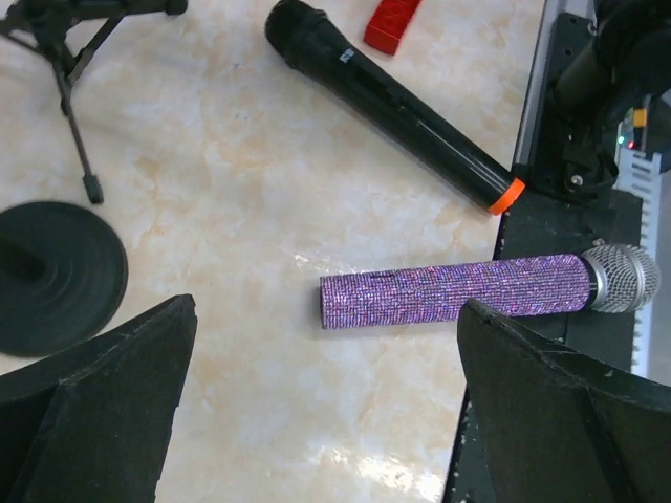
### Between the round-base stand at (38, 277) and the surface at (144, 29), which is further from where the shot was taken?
the surface at (144, 29)

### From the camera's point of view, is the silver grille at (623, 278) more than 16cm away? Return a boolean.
true

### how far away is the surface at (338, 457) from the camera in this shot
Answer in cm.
30.1cm

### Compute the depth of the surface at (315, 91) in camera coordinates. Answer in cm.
38.5cm

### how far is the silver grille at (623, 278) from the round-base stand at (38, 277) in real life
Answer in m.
0.388m

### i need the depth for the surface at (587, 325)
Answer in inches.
13.7in

